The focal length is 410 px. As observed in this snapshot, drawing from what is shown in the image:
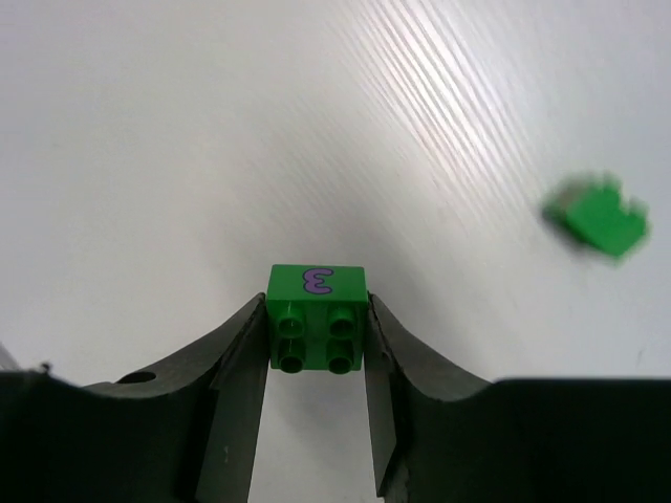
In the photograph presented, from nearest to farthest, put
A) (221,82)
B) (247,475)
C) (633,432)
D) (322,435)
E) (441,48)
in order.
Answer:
(633,432) < (247,475) < (441,48) < (221,82) < (322,435)

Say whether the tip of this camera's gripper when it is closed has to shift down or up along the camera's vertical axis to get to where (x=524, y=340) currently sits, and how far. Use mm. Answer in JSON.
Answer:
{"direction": "down", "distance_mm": 29}

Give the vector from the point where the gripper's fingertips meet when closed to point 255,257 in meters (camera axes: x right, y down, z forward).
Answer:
(-0.041, -0.017, 0.092)

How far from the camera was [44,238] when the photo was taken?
26.3 cm

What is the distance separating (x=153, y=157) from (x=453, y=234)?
0.18 metres

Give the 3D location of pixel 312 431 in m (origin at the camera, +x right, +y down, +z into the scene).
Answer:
(-0.014, 0.109, 0.256)

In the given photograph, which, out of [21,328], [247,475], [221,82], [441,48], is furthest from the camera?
[21,328]

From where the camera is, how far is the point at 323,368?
138mm

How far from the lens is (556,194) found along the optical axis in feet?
0.68

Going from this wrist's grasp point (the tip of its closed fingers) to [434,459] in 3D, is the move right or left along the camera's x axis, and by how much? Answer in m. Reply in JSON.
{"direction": "right", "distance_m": 0.020}

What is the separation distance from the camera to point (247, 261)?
0.24 m

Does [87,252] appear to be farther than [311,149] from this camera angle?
Yes

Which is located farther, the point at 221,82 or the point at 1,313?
the point at 1,313

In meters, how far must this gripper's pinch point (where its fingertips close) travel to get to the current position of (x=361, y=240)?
0.09

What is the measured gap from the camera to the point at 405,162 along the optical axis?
0.715 feet

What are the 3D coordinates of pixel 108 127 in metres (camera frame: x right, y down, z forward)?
(-0.135, -0.078, 0.242)

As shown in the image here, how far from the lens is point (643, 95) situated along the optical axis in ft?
0.64

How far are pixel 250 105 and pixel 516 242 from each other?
0.532 ft

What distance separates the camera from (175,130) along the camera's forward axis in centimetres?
23.5

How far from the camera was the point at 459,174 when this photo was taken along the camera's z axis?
215 millimetres

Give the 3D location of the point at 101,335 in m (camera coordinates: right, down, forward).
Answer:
(-0.155, 0.052, 0.269)

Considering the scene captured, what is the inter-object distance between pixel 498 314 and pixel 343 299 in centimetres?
13.4

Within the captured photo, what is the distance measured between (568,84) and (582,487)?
0.722 feet

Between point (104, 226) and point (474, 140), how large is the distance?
22.4 centimetres

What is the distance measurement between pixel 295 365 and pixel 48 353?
0.23 metres

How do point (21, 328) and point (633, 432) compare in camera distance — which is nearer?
point (633, 432)

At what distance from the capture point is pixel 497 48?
0.659 ft
